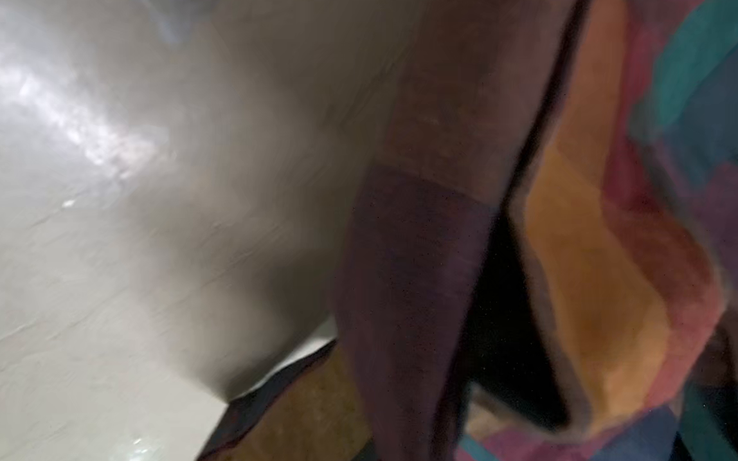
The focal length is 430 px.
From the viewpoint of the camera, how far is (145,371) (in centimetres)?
16.4

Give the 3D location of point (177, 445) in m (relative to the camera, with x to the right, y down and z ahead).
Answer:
(-0.078, 0.083, 0.193)

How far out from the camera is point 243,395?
0.180m

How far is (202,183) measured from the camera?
131 millimetres

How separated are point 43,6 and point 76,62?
0.011 meters

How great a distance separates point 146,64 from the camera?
0.109m

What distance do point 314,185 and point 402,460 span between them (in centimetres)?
9.2

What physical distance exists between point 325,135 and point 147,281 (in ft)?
0.230

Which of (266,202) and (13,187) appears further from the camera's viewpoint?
(266,202)

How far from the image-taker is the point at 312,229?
0.154 meters

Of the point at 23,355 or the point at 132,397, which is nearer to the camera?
the point at 23,355

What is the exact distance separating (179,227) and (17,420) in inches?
3.35

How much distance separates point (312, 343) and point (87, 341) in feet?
0.252

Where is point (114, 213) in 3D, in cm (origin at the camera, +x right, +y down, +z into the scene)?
(-6.9, -0.5, 12.7)

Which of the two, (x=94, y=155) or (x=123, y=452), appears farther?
(x=123, y=452)

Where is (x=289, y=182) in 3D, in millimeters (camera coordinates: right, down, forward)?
(-25, -14, 140)

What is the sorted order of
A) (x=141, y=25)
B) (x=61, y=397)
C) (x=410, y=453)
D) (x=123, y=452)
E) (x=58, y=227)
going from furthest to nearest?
(x=123, y=452) > (x=61, y=397) > (x=58, y=227) > (x=141, y=25) > (x=410, y=453)

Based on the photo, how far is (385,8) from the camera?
4.68 inches

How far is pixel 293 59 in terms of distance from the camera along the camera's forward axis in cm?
11.9

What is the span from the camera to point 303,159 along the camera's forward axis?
0.137 metres

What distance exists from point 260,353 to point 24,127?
0.345ft

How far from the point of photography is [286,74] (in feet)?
0.396

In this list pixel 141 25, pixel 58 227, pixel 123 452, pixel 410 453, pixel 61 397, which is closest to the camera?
pixel 410 453
